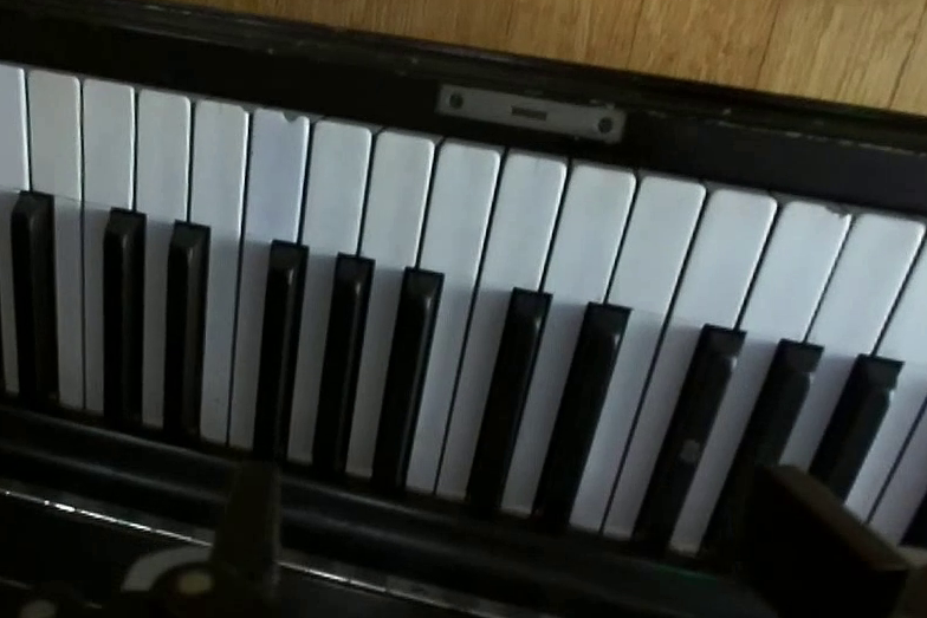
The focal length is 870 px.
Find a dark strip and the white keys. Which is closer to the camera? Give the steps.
Dark strip: pixel (137, 470), depth ≈ 37.5 cm
White keys: pixel (397, 188), depth ≈ 32.1 cm
Comparison: 32.1 < 37.5
Closer to the camera: white keys
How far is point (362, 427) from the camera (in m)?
0.365
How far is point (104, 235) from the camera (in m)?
0.346
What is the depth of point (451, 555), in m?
0.354
